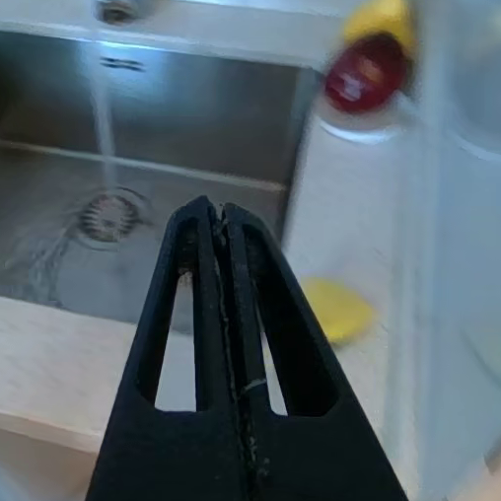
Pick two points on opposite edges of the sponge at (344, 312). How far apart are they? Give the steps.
Real span ≈ 6.1 cm
Edge pixels: (327, 279), (359, 340)
Span in the image = sqrt((359 - 327)^2 + (340 - 279)^2) = 69 px
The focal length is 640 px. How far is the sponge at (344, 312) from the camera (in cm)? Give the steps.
Depth = focal length * real span / span in the image = 640 * 6.1 / 69 = 56.6 cm
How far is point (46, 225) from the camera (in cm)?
91.8
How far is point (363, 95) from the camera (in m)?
0.646
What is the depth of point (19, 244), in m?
0.897
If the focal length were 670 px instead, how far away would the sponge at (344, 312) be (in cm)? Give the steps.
Depth = focal length * real span / span in the image = 670 * 6.1 / 69 = 59.2 cm
